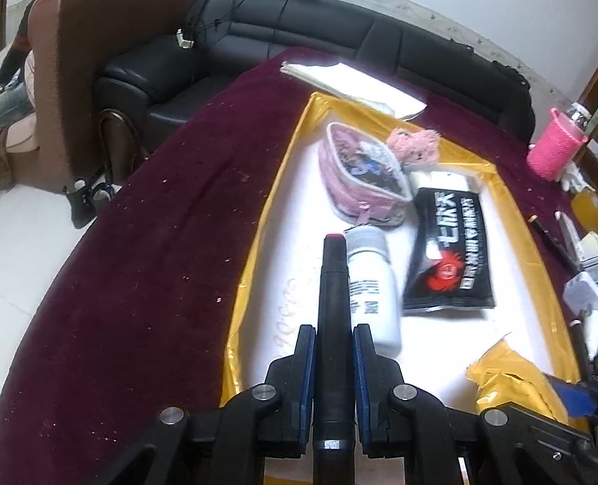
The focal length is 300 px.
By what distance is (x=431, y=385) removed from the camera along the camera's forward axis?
0.477 feet

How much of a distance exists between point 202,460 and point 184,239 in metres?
0.132

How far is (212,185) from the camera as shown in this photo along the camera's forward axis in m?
0.208

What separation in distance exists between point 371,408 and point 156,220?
0.163 m

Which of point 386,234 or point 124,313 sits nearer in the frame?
point 124,313

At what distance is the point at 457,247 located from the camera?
0.559 feet

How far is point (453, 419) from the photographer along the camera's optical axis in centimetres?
6.1

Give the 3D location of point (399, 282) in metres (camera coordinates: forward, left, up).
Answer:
(0.189, -0.065, -0.026)

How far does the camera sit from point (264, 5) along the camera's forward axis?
1028mm

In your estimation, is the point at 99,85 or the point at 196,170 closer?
the point at 196,170

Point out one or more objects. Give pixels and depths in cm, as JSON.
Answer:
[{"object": "pink pouch", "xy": [363, 175], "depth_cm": 20.4}, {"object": "black marker", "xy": [333, 298], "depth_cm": 13.0}, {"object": "white bottle", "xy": [371, 288], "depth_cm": 14.4}, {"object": "pink cup", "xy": [555, 146], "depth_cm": 39.6}, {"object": "maroon cloth", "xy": [142, 269], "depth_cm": 15.3}, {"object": "pink plush", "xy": [412, 146], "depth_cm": 26.6}]

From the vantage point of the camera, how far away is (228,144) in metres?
0.243

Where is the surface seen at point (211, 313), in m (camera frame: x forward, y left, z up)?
(0.148, 0.045, -0.036)

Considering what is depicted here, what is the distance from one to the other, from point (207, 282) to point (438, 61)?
4.799 ft

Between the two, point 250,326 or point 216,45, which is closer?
point 250,326

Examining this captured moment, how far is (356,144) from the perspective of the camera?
23.7 centimetres

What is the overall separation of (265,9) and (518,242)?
1.368 m

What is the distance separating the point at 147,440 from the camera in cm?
5.7
